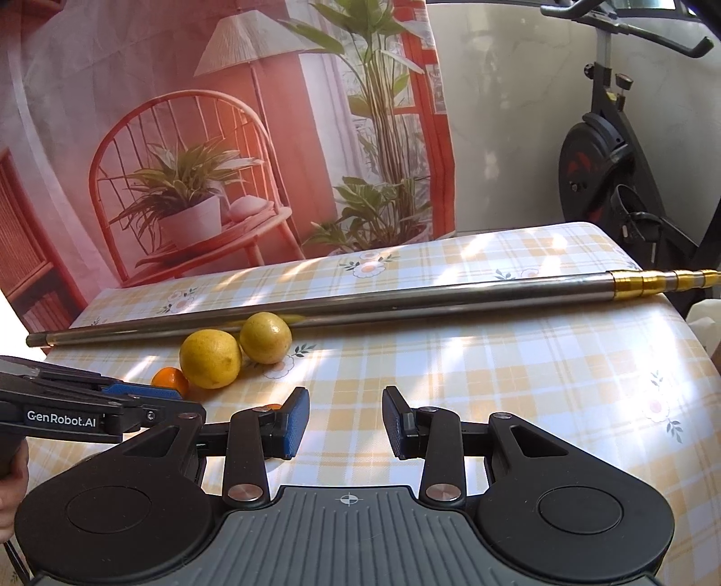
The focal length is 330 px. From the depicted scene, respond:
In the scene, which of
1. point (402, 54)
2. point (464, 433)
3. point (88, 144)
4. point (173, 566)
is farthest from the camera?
point (402, 54)

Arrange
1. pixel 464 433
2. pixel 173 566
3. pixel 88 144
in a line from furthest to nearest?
pixel 88 144, pixel 464 433, pixel 173 566

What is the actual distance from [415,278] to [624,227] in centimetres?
52.2

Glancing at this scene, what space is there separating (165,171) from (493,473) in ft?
2.39

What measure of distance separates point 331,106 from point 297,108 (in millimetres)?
82

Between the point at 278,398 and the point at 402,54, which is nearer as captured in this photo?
the point at 278,398

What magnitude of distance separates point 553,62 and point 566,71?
0.207 feet

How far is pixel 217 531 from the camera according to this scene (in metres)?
0.05

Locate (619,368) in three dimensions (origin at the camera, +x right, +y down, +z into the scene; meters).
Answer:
(0.224, 0.044, 0.205)

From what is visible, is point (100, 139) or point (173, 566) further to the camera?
point (100, 139)

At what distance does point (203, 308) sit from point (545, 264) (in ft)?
1.41

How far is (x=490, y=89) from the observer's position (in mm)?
972

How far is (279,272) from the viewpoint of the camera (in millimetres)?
451

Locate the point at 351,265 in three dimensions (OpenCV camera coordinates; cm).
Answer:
(0.8, -6.3, 42.2)

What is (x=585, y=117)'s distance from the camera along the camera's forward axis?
728 mm

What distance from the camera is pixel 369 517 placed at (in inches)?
2.05

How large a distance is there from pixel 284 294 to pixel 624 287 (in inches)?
14.97

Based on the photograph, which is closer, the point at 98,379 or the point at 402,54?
the point at 98,379

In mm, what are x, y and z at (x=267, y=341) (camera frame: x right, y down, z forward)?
(-68, 23, 289)

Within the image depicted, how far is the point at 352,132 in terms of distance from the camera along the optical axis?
0.72 meters

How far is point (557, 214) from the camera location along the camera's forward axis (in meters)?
1.21

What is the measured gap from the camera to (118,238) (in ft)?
1.96

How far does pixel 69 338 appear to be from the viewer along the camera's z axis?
0.43 metres
